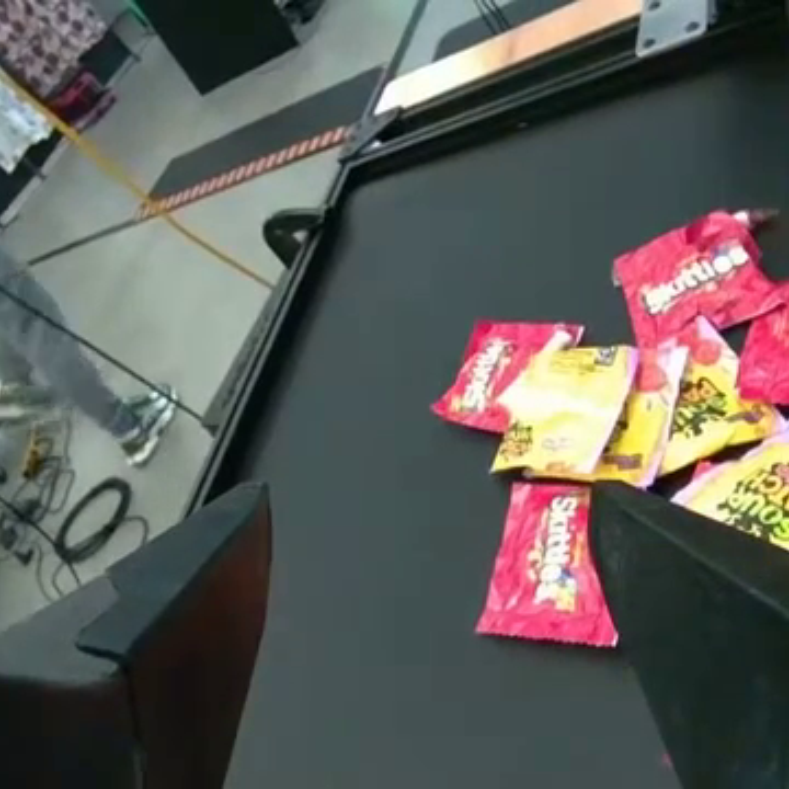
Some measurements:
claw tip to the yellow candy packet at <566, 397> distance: 28.8 cm.
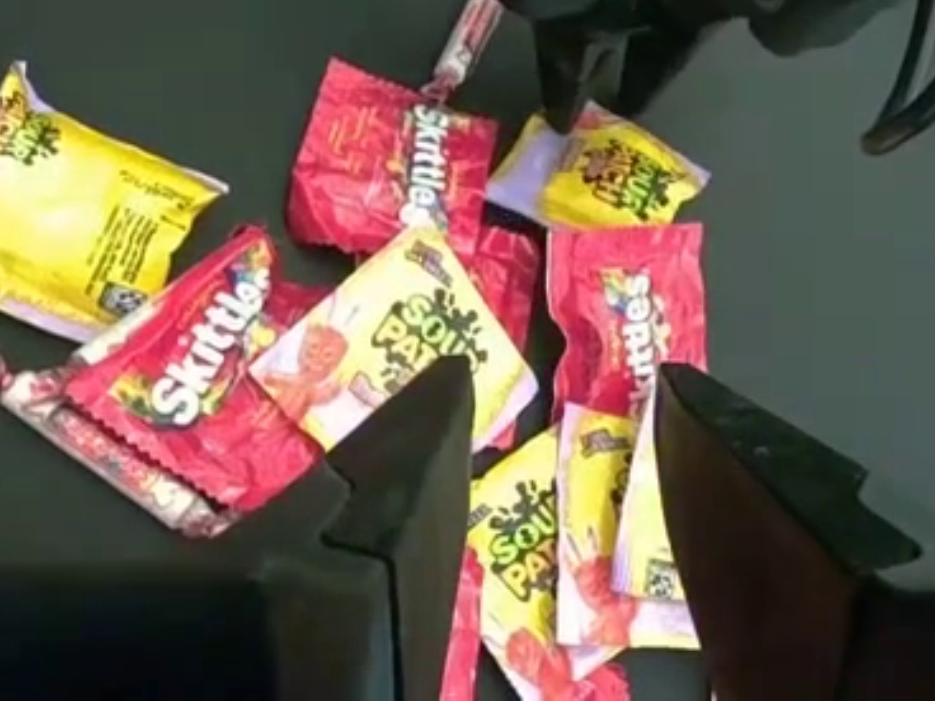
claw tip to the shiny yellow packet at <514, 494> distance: 18.8 cm.
